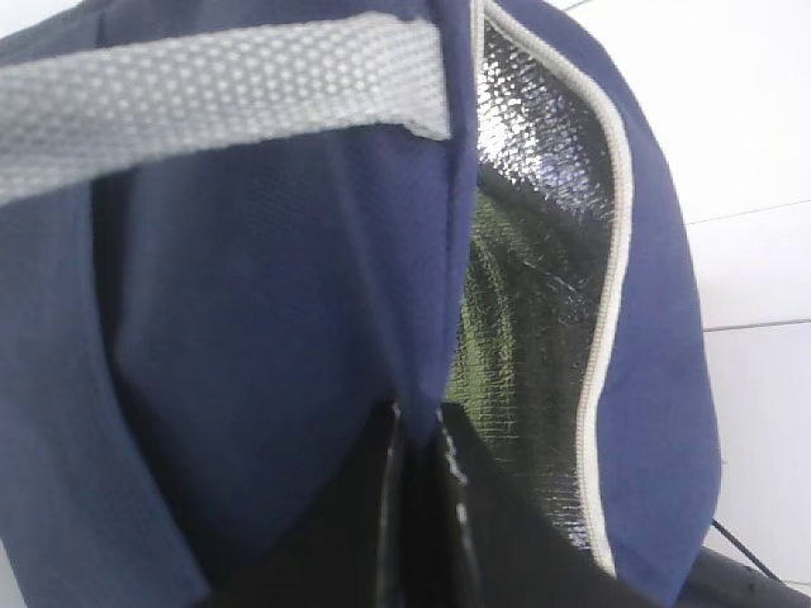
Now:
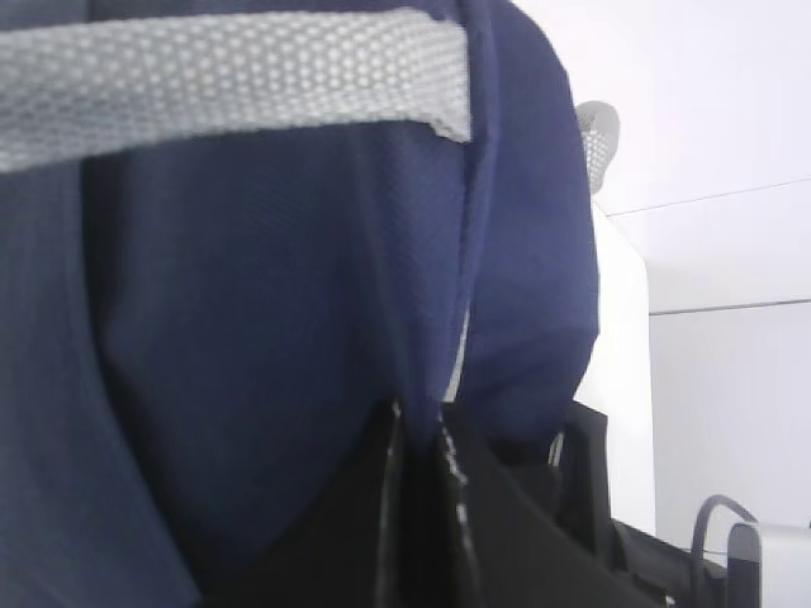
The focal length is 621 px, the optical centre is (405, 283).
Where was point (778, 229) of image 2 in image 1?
out of view
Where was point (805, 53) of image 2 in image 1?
out of view
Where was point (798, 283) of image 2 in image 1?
out of view
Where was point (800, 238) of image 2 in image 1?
out of view
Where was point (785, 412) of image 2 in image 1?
out of view
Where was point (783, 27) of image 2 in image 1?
out of view
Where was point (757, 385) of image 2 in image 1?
out of view
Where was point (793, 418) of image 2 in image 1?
out of view
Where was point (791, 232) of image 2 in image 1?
out of view
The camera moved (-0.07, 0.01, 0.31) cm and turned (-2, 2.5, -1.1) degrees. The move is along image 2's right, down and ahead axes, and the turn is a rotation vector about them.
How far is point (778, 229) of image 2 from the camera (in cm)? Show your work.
Match in image 1: out of view, so can't triangulate
Depth by eye ≈ 88.5 cm
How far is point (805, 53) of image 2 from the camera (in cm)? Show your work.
Match in image 1: out of view, so can't triangulate
Depth by eye ≈ 65.6 cm
